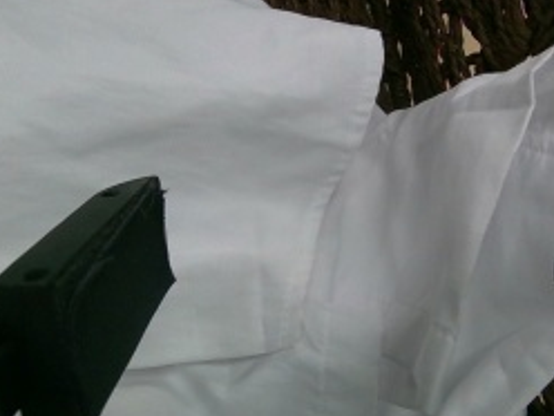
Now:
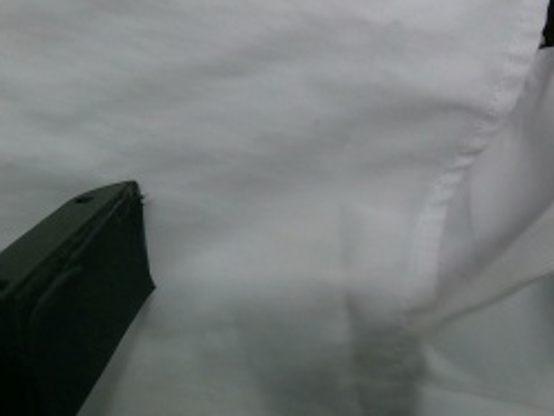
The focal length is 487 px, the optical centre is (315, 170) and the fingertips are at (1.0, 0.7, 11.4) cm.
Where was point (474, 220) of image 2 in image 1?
[343, 218]
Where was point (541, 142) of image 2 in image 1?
[389, 167]
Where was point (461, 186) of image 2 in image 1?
[336, 196]
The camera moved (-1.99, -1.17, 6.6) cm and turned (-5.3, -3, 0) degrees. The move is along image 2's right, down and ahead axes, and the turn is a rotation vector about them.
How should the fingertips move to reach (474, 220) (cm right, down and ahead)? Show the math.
In image 1: (343, 218)
Lens distortion: small
Without the rotation = (343, 218) rotated by (5.3, 3, 0) degrees = (369, 173)
Shift in x = 369 − 474 = -105 px
Pixels from centre = 369 − 315 = 54 px
Depth = (focal length × move right − pixels from centre × move ahead) / shift = (487 × (-1.99) − 54 × 6.6) / (-105) = (-969.13 − 356.4) / (-105) = -1325.53 / (-105) = 12.6 cm
Right of the camera = (x − centre x) × depth / focal length = (474 − 315) × 12.6 / 487 = 4.1 cm
Down from the camera = (y − centre y) × depth / focal length = (220 − 170) × 12.6 / 487 = 1.3 cm
From the fingertips = (right, down, depth) − fingertips = (4.1, 1.3, 12.6) − (1.0, 0.7, 11.4) = (3.1, 0.6, 1.2) cm
If I closed now, would that point be between the fingertips? maybe
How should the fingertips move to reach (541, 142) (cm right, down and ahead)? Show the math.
In image 1: (389, 167)
Lens distortion: small
Without the rotation = (389, 167) rotated by (5.3, 3, 0) degrees = (416, 122)
Shift in x = 416 − 541 = -125 px
Pixels from centre = 416 − 315 = 101 px
Depth = (focal length × move right − pixels from centre × move ahead) / shift = (487 × (-1.99) − 101 × 6.6) / (-125) = (-969.13 − 666.6) / (-125) = -1635.73 / (-125) = 13.1 cm
Right of the camera = (x − centre x) × depth / focal length = (541 − 315) × 13.1 / 487 = 6.1 cm
Down from the camera = (y − centre y) × depth / focal length = (142 − 170) × 13.1 / 487 = -0.8 cm
From the fingertips = (right, down, depth) − fingertips = (6.1, -0.8, 13.1) − (1.0, 0.7, 11.4) = (5.1, -1.5, 1.7) cm
If I closed now, would that point be between the fingertips? no
